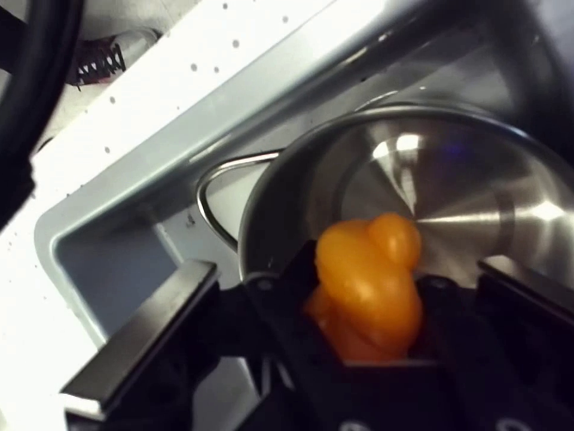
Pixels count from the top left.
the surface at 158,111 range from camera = 169 millimeters
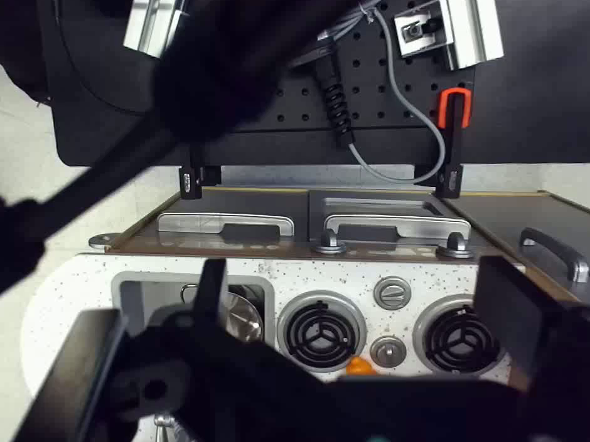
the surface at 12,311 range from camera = 1349 millimeters
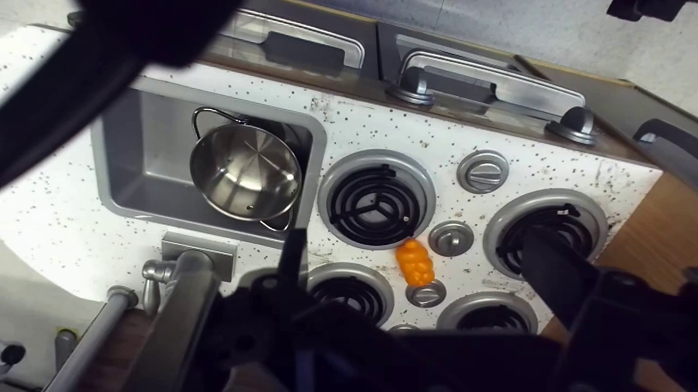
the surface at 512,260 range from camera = 480 millimeters
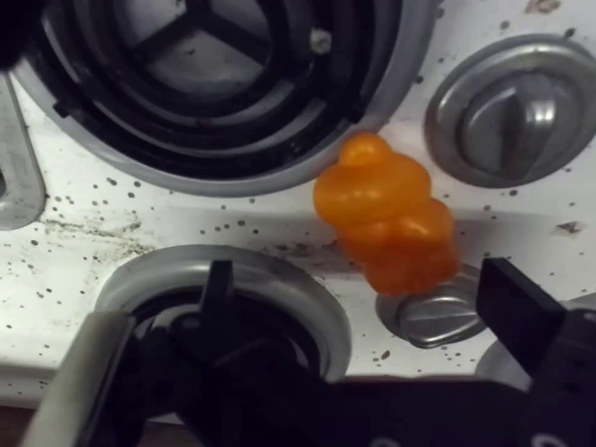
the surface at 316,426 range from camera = 76 millimeters
